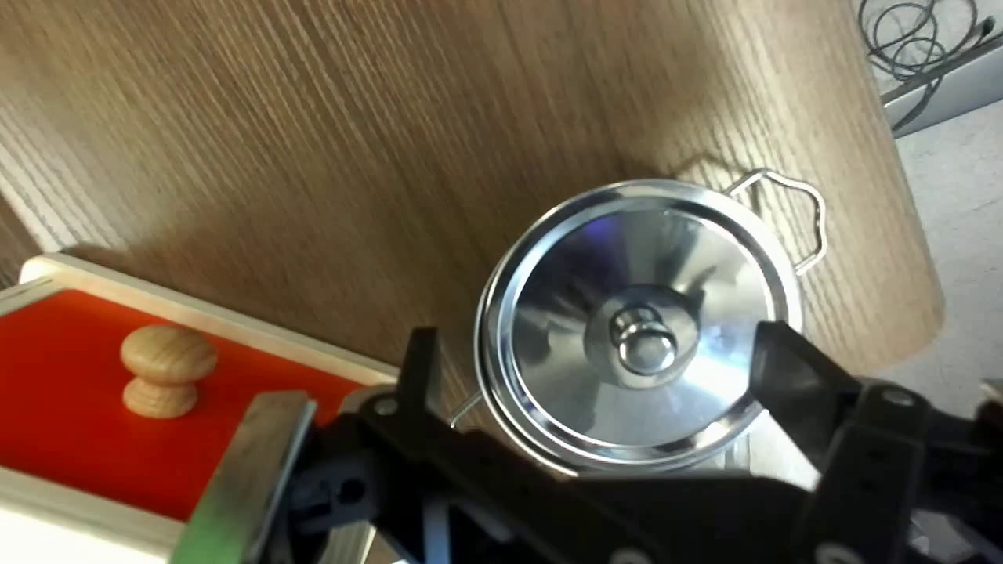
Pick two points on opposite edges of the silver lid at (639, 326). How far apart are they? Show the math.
Physical size ~ 10.7 cm
Opposite edges: (474, 330), (802, 323)
Size in pixels = sqrt((802 - 474)**2 + (330 - 323)**2) = 328 px
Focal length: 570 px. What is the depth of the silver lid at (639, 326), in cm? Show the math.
Distance from the camera = focal length * physical size / size in pixels = 570 * 10.7 / 328 = 18.6 cm
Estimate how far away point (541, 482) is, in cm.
9.0
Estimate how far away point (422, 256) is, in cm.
21.8
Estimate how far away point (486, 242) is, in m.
0.215
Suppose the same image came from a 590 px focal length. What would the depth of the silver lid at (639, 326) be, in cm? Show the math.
Distance from the camera = focal length * physical size / size in pixels = 590 * 10.7 / 328 = 19.2 cm
